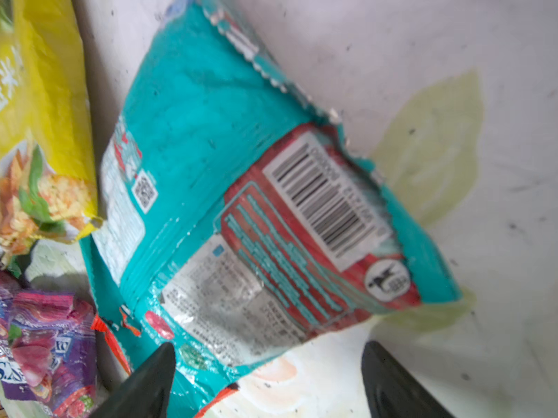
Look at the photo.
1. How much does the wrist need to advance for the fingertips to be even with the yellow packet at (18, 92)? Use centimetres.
Around 6.8 cm.
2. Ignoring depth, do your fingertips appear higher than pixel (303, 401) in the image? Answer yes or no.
Yes.
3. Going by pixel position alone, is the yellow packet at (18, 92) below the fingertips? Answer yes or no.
No.
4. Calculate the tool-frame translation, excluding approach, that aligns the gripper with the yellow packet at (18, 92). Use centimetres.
Left by 12.7 cm; up by 8.8 cm.
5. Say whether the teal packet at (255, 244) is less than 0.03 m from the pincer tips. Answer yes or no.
No.
